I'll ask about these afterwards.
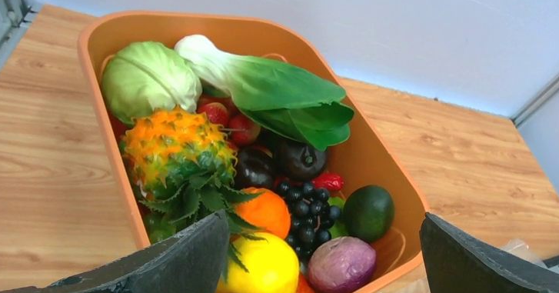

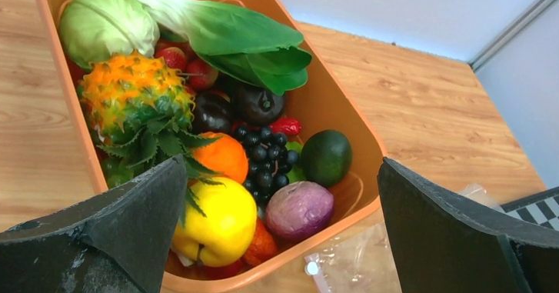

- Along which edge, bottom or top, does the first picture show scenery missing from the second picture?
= top
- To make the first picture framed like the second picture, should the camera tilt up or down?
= down
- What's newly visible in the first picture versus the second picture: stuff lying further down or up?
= up
